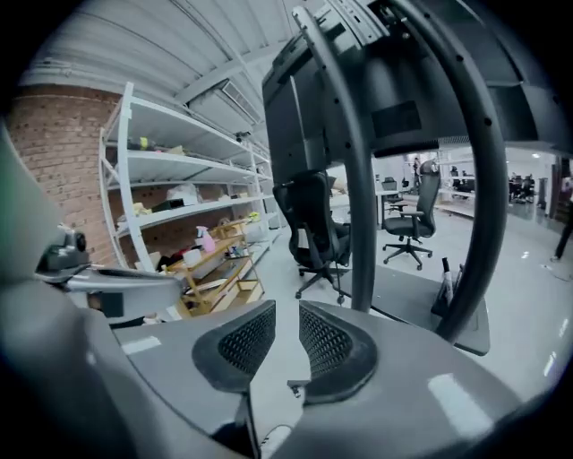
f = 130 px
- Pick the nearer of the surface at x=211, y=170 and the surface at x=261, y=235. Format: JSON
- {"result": "surface at x=211, y=170"}
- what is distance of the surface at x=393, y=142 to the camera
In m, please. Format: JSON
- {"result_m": 0.20}
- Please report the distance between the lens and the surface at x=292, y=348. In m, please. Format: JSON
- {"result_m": 0.76}
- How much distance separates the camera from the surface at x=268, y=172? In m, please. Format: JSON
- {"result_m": 3.13}
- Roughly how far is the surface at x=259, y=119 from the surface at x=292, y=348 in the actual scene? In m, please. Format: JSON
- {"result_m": 3.43}
